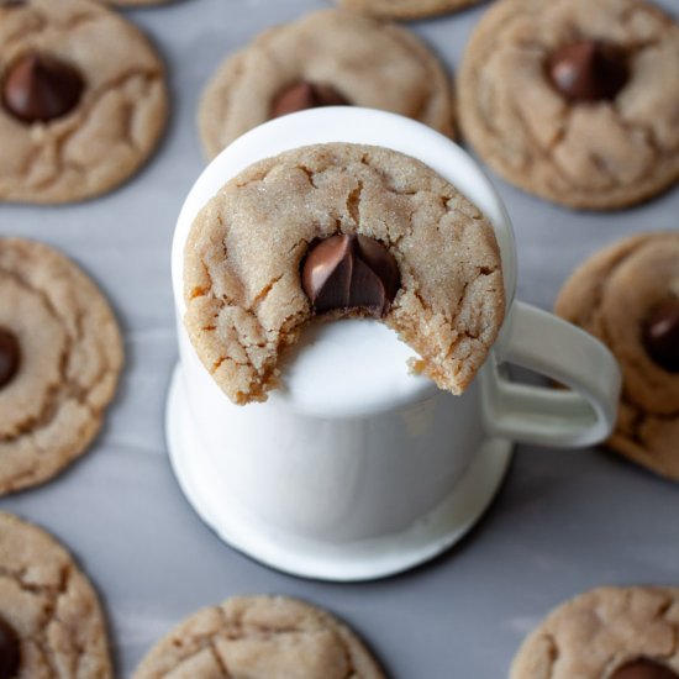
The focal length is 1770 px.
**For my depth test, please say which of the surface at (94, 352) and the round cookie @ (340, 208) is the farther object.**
the surface at (94, 352)

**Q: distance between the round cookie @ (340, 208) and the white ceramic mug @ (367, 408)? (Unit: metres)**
0.046 meters

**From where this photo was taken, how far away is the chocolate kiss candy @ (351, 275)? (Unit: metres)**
0.390 meters

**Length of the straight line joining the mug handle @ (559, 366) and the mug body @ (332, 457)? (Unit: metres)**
0.059 meters

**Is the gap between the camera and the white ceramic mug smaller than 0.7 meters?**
yes

